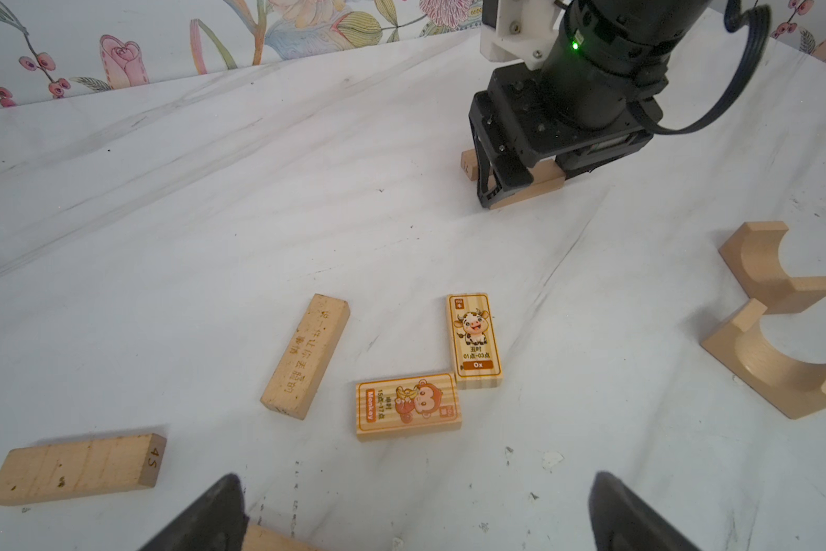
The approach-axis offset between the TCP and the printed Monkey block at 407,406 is 9.5 cm.
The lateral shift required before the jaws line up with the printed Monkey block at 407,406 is 0.4 cm to the left.
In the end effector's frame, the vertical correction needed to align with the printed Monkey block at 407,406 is 5.9 cm down.
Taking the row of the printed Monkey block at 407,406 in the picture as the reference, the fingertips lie below it.
